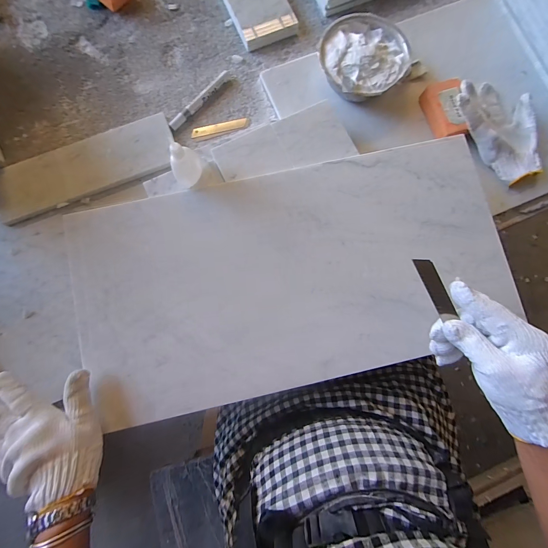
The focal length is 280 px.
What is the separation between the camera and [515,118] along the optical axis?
0.48 m

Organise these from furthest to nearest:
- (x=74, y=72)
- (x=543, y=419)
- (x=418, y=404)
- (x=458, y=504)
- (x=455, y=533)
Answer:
(x=74, y=72) → (x=418, y=404) → (x=458, y=504) → (x=455, y=533) → (x=543, y=419)

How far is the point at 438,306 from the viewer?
0.994 ft

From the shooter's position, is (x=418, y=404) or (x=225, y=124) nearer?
(x=418, y=404)

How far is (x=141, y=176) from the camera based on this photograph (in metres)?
0.46

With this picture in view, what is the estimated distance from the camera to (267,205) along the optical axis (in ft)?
1.32

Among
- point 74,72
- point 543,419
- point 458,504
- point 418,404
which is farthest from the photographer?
point 74,72

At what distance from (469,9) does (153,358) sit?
0.83 m

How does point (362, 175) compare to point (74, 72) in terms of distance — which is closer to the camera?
point (362, 175)

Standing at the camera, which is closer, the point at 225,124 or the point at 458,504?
the point at 458,504

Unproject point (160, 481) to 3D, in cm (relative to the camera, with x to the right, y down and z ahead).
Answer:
(-21.6, 39.3, 52.4)

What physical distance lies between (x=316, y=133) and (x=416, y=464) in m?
0.47

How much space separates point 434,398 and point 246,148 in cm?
50.8

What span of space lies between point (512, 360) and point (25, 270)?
654 millimetres

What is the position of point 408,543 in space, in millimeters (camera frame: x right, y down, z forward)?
(129, 258, 265)

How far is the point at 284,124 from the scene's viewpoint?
430 mm

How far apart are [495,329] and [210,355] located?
1.082 ft

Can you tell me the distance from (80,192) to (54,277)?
144 mm

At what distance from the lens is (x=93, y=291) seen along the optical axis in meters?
0.39

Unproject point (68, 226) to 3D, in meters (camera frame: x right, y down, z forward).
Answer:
(-0.292, -0.068, 0.394)

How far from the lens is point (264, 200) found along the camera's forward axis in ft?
1.31

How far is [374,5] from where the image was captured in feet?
1.71

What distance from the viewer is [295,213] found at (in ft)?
1.32
